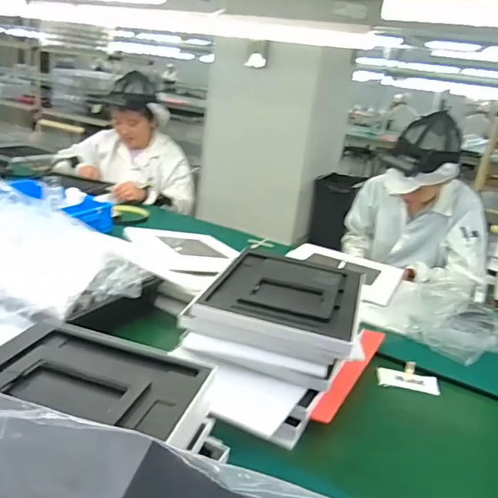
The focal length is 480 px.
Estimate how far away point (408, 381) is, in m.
0.904
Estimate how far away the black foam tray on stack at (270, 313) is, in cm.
86.1
